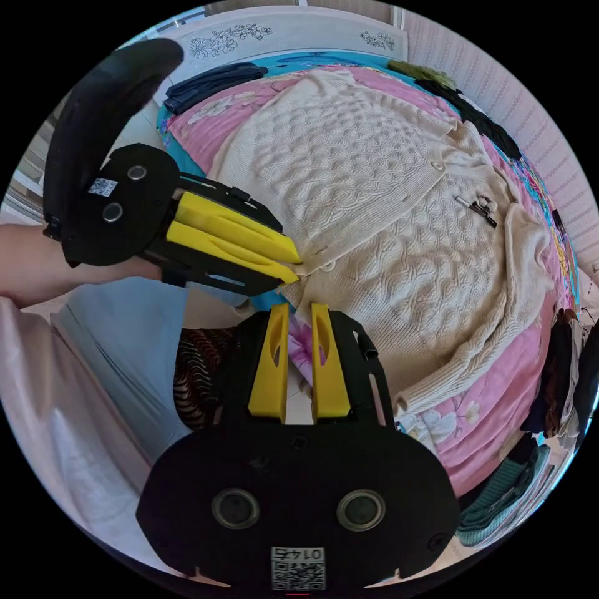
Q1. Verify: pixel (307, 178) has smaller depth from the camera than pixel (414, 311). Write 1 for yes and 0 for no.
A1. 0

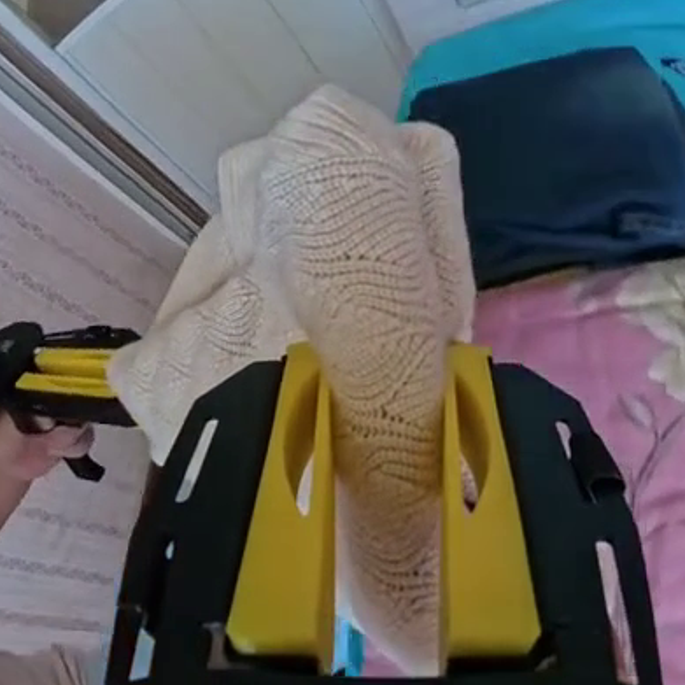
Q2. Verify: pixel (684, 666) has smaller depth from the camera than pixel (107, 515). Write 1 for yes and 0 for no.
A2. 1

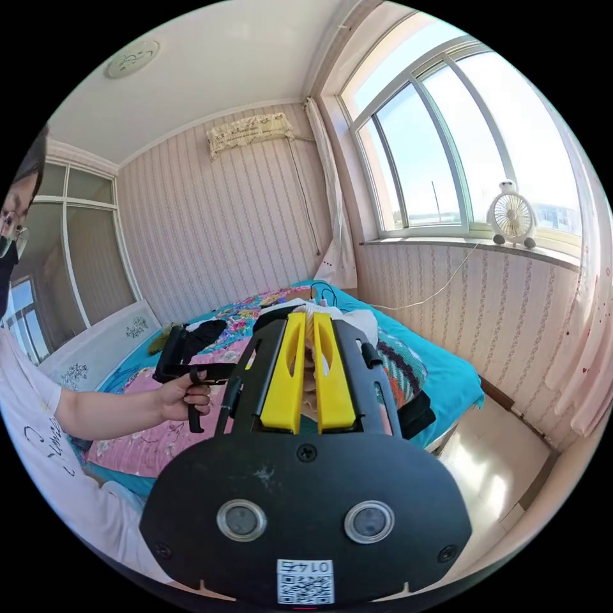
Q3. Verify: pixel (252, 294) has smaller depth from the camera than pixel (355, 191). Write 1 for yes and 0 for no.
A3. 0

